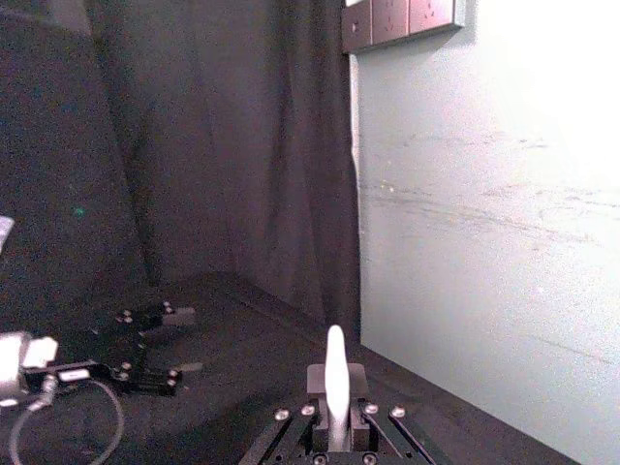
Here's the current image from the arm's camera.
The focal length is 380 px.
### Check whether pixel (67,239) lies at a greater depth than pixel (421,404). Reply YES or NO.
YES

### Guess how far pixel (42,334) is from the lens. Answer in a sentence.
From where the picture was taken, pixel (42,334) is about 66.0 cm away.

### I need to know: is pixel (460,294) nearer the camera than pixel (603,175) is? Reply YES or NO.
NO

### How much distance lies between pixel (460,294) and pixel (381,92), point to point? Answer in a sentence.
The segment joining pixel (460,294) and pixel (381,92) has a length of 45.1 cm.

